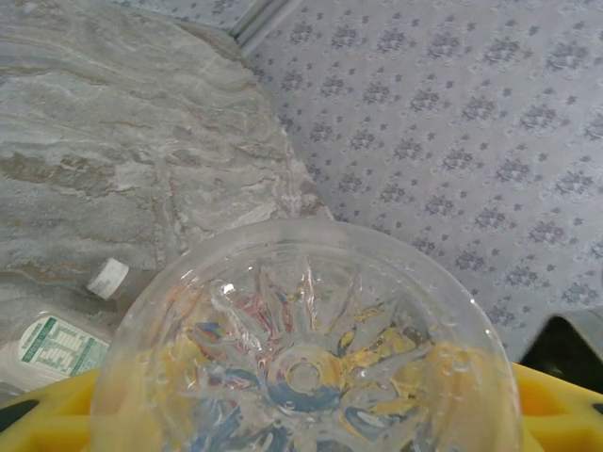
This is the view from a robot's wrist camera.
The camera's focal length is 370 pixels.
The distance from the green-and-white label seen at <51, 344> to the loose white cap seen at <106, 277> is 6.7 centimeters.
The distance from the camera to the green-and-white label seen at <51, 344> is 22.7 centimeters.
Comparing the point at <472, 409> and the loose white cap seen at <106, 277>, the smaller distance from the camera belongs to the point at <472, 409>.
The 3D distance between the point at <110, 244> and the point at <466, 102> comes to 55.0 centimeters.
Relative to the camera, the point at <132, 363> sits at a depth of 7.4 centimeters.
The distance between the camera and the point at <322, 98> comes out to 70.4 centimeters.
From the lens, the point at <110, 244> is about 34.5 centimeters away.
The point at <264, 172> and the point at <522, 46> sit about 42.4 centimeters from each other.
